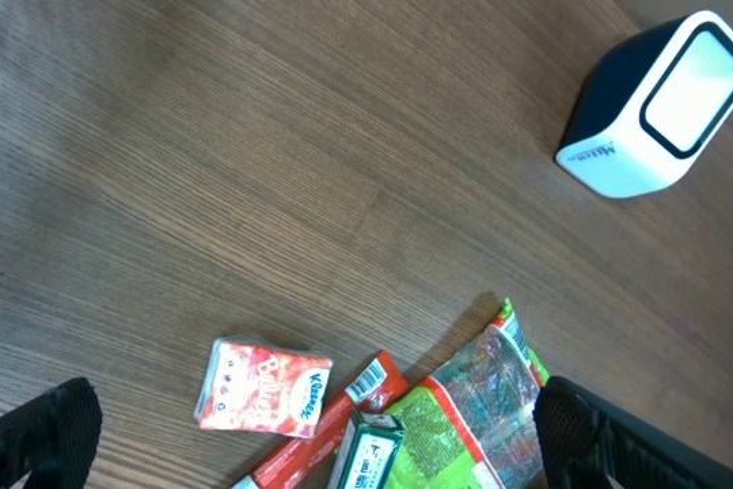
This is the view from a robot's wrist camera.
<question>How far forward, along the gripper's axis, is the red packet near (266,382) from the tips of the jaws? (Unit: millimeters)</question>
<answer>128 mm ahead.</answer>
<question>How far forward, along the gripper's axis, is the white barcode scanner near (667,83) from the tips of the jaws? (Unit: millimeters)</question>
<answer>273 mm ahead.</answer>
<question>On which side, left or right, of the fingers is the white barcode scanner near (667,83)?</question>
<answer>Going by the photo, right.</answer>
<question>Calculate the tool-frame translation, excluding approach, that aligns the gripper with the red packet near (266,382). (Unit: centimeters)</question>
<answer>Aligning the claw with the red packet near (266,382) in the gripper frame takes 3.1 cm to the left and 11.5 cm down.</answer>
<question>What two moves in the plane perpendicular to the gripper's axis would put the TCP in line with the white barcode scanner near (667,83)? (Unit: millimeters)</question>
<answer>The gripper should go 258 mm to the right and 38 mm up.</answer>
